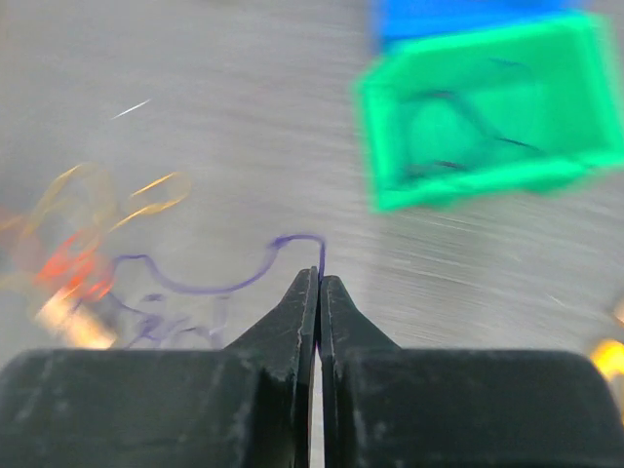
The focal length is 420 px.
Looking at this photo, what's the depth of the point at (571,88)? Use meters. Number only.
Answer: 0.330
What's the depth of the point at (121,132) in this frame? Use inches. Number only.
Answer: 17.0
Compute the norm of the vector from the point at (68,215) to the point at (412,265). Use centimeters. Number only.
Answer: 33.8
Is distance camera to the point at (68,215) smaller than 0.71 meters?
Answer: Yes.
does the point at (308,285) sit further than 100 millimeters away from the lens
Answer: Yes.
